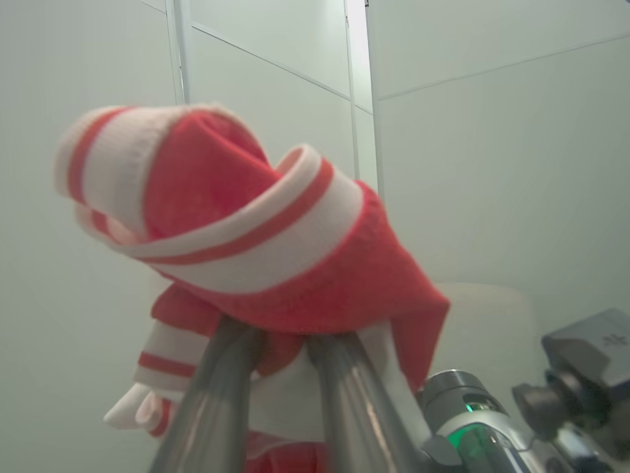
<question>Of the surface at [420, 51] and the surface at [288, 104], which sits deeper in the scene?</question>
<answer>the surface at [420, 51]</answer>
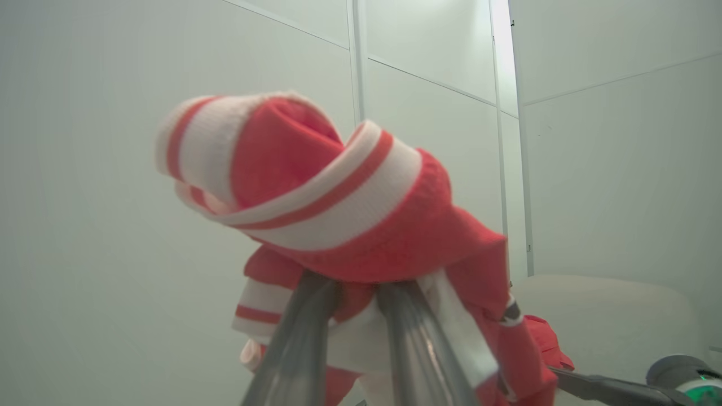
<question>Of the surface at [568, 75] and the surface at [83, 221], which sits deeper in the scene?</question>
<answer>the surface at [568, 75]</answer>
